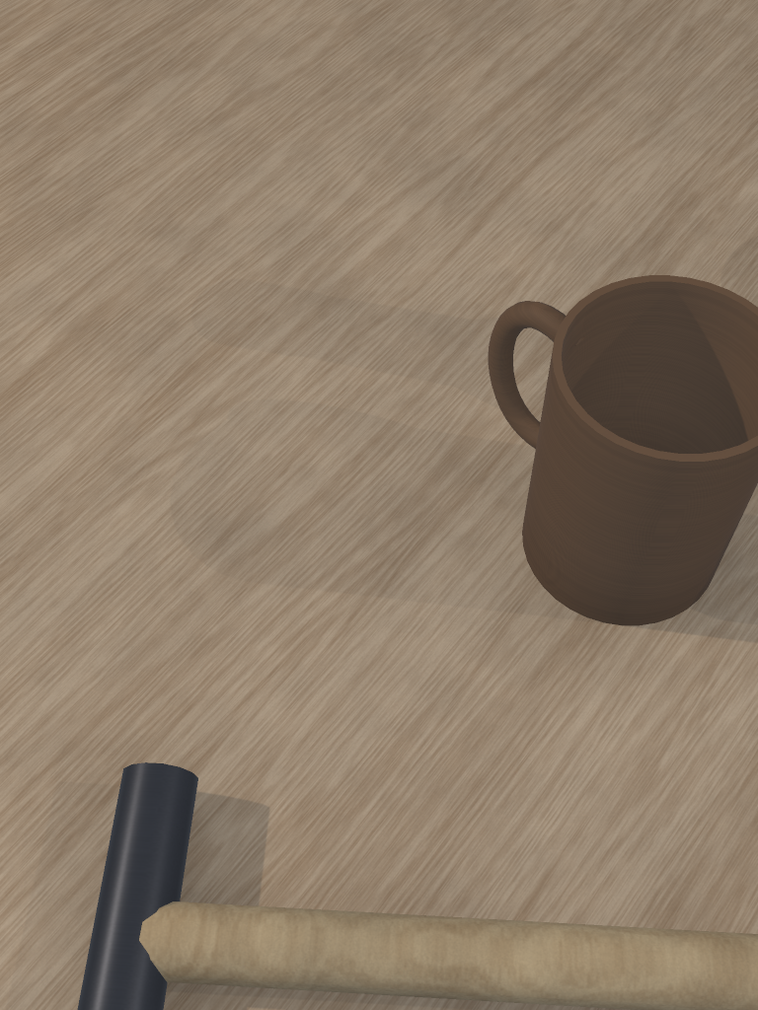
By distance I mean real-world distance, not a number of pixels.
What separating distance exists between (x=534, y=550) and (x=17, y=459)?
0.752ft

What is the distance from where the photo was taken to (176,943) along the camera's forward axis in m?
0.348

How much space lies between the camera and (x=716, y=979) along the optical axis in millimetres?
340

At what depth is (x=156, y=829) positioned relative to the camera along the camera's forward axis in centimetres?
36.8

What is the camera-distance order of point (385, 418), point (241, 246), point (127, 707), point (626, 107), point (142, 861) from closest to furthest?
point (142, 861), point (127, 707), point (385, 418), point (241, 246), point (626, 107)

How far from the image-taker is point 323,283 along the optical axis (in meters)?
0.540

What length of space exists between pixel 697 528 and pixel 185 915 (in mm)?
213

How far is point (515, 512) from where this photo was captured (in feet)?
1.525

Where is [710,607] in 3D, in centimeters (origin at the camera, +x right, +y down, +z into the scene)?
(13.2, 4.1, 43.9)

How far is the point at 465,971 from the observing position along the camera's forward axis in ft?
1.127

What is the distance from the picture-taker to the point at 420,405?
497mm

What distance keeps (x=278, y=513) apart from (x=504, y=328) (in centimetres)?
12.5

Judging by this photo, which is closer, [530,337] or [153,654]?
[153,654]

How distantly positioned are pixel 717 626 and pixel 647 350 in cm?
11.2

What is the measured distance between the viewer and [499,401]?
45.1cm

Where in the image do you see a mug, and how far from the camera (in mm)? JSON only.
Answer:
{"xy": [650, 391], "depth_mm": 433}

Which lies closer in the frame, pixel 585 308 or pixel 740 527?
pixel 585 308

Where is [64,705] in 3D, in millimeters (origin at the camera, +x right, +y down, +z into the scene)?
(-120, 77, 421)
